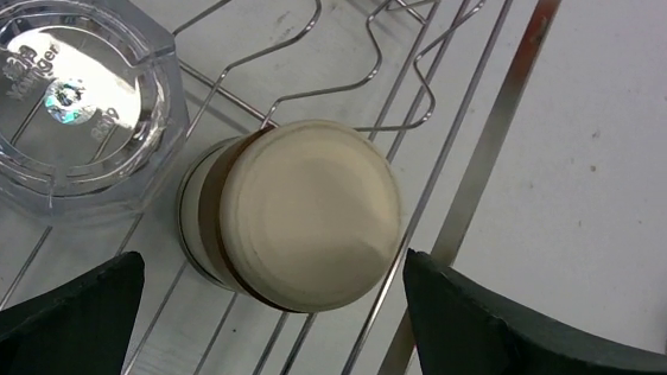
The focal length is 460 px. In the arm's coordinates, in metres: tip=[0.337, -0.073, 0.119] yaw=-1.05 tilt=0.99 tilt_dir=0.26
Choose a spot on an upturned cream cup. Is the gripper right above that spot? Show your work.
Upturned cream cup: pixel (305, 215)
Where the gripper would land: (268, 288)
Gap right in the picture: about 0.012 m
Gap up in the picture: about 0.024 m
Picture right, in the arm's axes = (cos(yaw), sin(yaw)) = (cos(-1.05), sin(-1.05)) = (0.498, -0.867)
Picture up, in the arm's axes = (-sin(yaw), cos(yaw)) = (0.867, 0.498)
Move = gap right * picture right + gap up * picture up = 0.012 * (0.498, -0.867) + 0.024 * (0.867, 0.498) = (0.027, 0.002) m
Goal = tip + move = (0.337, -0.073) + (0.027, 0.002) = (0.364, -0.071) m
Distance to move = sqrt(0.027^2 + 0.002^2) = 0.027 m
Lined up (within 0.02 m)? 0.027 >= 0.02, so no
